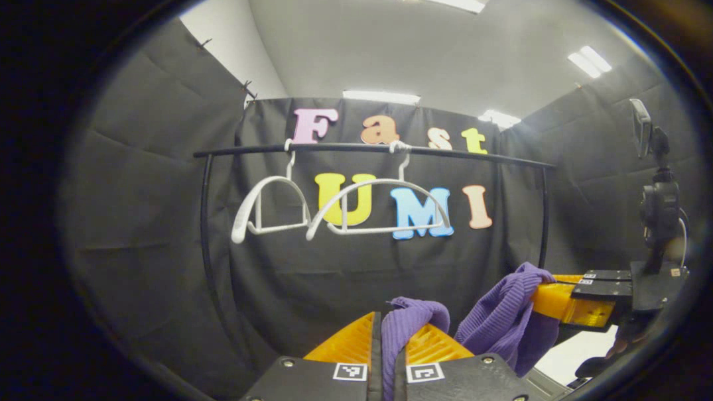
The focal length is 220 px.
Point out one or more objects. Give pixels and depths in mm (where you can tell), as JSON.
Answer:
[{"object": "purple knitted garment", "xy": [498, 316]}, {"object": "black rail", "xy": [369, 148], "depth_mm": 415}]

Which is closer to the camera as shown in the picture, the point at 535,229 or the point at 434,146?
the point at 535,229

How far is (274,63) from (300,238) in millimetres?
2397

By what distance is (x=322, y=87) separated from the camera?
259.6cm

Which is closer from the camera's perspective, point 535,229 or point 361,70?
point 535,229

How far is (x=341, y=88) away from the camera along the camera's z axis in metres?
2.616

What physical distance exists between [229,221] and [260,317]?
0.581 metres

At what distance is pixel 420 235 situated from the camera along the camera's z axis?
3.524 feet

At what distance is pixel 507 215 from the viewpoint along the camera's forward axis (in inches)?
42.59

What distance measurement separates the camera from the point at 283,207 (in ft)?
3.515

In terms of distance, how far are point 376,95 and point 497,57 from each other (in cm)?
178.9

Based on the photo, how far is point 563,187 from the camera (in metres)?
0.713

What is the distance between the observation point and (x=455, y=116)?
133.8 centimetres

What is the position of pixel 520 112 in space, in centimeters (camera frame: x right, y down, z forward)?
(266.6, -171.8, 245.7)

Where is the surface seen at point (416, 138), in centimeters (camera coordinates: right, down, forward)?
(37.6, -44.9, 125.8)

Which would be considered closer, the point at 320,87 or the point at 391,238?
the point at 391,238

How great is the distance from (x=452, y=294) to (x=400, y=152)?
103.1cm

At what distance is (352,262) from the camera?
991 mm
